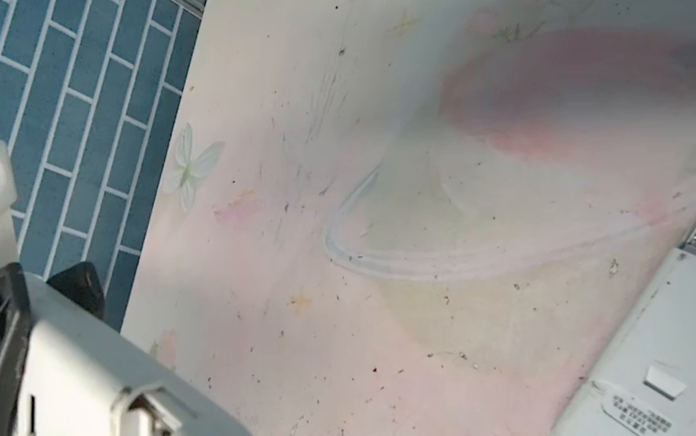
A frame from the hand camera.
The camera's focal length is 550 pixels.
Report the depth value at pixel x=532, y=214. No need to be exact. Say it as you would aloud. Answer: Thirty-six centimetres.
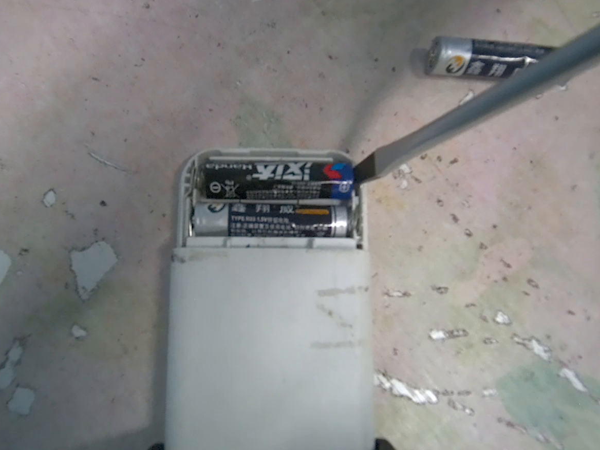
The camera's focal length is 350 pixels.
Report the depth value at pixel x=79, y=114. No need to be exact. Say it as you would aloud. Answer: Eleven centimetres.
